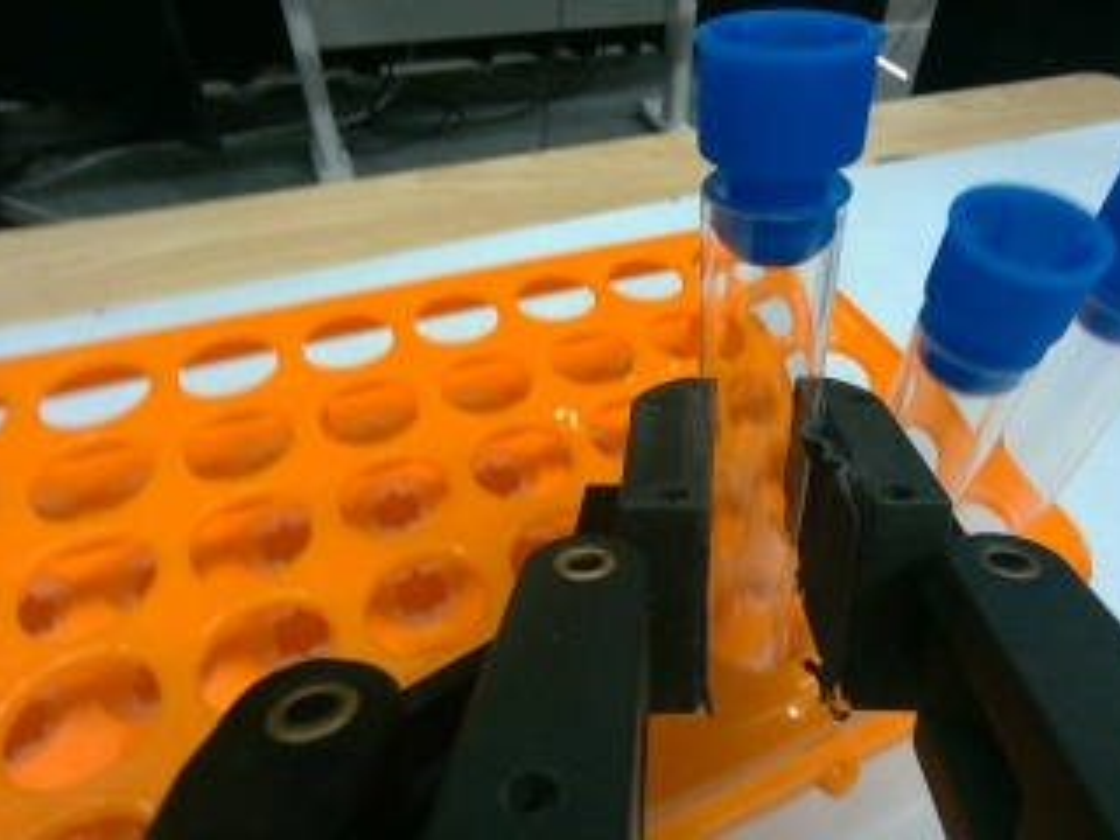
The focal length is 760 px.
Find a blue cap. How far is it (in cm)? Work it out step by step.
Position in the image: (1027, 253)
Opposite edges: (934, 376), (1057, 197)
Size in pixels = sqrt((1057 - 934)**2 + (376 - 197)**2) = 217 px
Actual size ~ 2.2 cm
Distance = focal length * actual size / size in pixels = 760 * 2.2 / 217 = 7.7 cm
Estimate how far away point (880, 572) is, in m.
0.075
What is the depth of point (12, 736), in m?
0.099
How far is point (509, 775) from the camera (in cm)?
4.9
